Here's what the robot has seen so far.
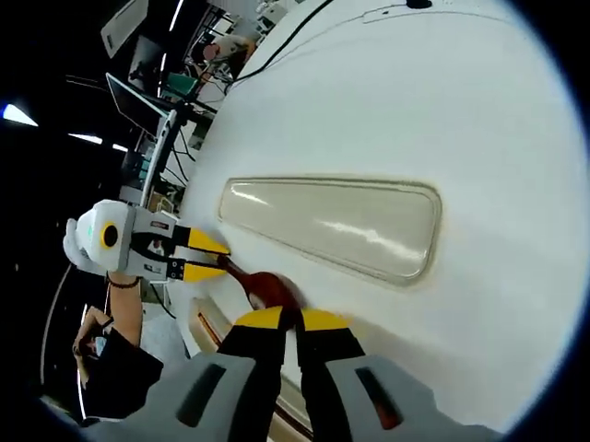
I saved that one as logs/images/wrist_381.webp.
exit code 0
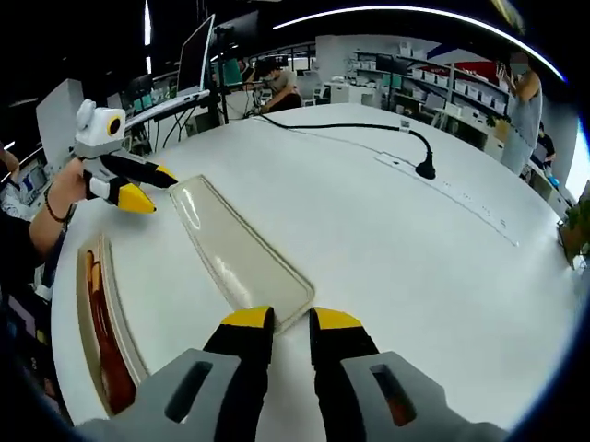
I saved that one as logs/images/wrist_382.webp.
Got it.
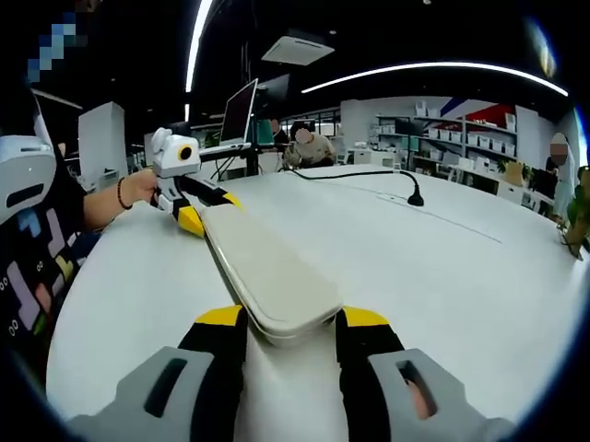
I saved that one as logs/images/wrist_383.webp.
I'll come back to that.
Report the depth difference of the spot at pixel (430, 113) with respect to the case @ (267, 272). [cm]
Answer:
322.2 cm
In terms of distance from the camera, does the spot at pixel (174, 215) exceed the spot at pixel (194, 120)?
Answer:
no
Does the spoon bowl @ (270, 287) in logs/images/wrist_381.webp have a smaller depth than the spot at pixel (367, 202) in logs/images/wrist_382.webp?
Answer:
yes
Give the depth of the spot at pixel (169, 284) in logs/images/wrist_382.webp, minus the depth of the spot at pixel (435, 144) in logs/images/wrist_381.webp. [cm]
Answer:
5.5 cm
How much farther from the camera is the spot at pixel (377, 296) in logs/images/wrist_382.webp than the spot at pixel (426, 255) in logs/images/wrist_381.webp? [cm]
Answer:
4.9 cm
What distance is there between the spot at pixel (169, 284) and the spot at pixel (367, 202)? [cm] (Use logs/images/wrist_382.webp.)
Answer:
21.8 cm
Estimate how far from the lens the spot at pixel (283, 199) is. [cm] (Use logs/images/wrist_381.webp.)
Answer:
16.1 cm
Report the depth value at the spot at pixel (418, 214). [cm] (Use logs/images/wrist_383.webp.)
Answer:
30.1 cm
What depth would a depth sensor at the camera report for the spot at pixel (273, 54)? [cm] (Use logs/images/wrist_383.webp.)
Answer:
234.7 cm
